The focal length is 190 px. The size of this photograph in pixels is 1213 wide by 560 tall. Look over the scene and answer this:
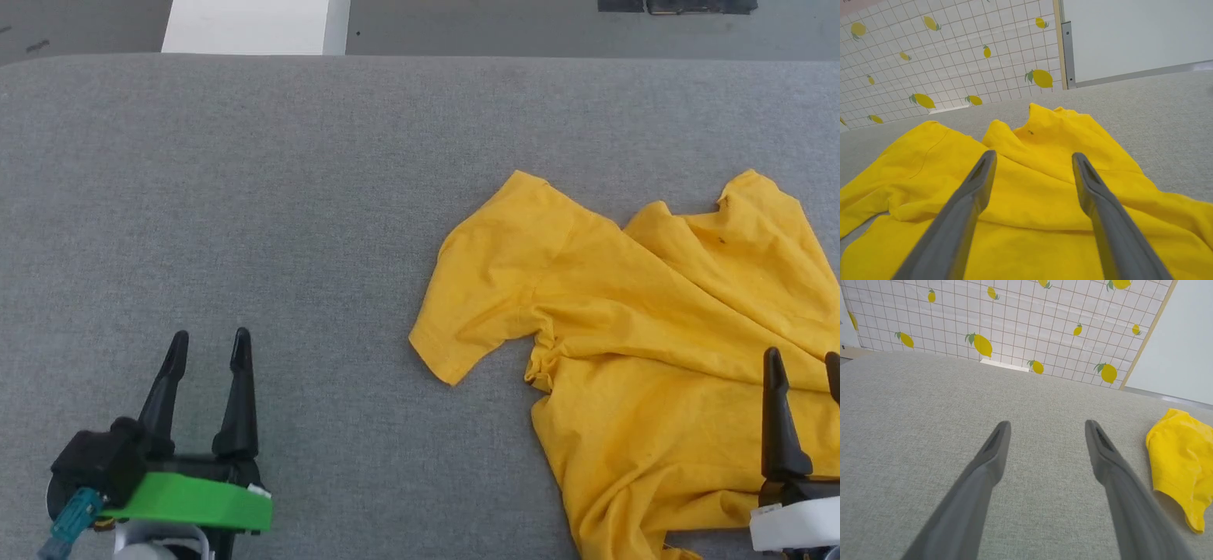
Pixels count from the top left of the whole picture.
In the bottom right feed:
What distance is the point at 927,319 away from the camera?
0.771 meters

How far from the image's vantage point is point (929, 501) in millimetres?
155

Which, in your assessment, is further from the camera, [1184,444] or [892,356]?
[892,356]

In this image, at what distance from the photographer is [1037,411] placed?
26.3cm

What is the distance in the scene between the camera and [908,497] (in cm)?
15.5

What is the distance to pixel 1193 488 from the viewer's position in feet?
0.581

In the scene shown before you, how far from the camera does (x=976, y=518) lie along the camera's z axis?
0.217 feet

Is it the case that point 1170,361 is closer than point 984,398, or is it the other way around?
point 984,398

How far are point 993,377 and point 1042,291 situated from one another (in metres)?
0.538

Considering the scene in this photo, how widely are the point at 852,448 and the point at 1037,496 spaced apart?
0.178 m

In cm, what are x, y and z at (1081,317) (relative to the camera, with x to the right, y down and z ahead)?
(21.5, -40.3, 71.1)

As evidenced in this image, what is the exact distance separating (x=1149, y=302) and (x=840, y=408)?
911mm

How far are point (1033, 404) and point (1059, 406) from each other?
38 millimetres

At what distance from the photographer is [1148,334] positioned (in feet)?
2.350

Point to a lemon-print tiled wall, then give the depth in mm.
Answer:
(1009,315), 733 mm

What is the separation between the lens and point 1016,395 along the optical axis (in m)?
0.287

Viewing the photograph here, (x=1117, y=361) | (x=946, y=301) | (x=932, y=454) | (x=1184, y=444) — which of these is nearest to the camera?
(x=932, y=454)

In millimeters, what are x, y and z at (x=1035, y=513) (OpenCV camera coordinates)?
(8, 77, 157)
